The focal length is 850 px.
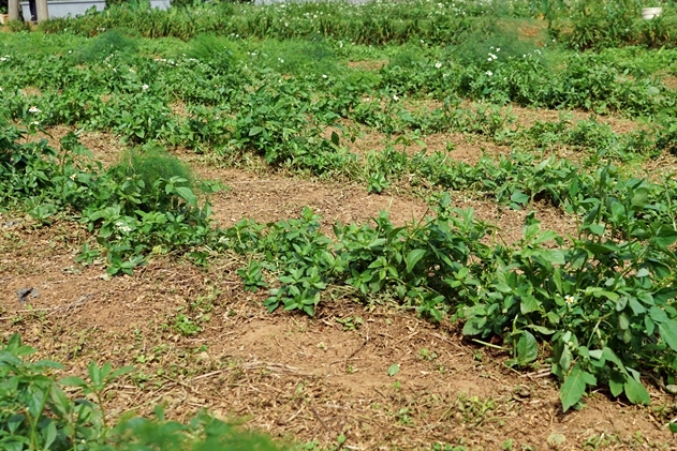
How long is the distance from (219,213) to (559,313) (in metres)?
2.23

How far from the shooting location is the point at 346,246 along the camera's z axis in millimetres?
3367

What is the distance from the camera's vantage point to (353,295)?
334 centimetres

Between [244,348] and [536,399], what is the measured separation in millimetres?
1044

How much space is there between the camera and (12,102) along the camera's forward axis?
6.67m

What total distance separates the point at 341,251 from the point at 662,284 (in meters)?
1.26

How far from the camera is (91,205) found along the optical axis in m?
4.19

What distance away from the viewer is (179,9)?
49.9ft

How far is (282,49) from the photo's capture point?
387 inches

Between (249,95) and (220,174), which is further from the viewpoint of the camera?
(249,95)

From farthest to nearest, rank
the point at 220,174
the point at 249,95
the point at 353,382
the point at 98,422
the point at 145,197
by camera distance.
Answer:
1. the point at 249,95
2. the point at 220,174
3. the point at 145,197
4. the point at 353,382
5. the point at 98,422

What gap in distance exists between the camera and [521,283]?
2.82 m

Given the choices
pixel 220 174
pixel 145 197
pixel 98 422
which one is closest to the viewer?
pixel 98 422

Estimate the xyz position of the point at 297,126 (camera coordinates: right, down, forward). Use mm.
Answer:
(-267, -648, 5630)

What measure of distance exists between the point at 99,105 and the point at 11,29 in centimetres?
1277

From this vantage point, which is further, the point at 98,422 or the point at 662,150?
the point at 662,150

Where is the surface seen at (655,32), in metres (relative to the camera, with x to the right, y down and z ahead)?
(3.54, -2.16, 9.50)

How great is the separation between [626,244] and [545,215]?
68.7 inches

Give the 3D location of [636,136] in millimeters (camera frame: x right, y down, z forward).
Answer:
(1934, -577, 5497)

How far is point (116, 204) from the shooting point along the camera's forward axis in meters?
4.11

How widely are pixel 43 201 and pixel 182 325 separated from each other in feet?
5.42

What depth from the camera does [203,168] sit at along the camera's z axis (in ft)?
17.7

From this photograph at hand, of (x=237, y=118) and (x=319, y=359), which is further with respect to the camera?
(x=237, y=118)
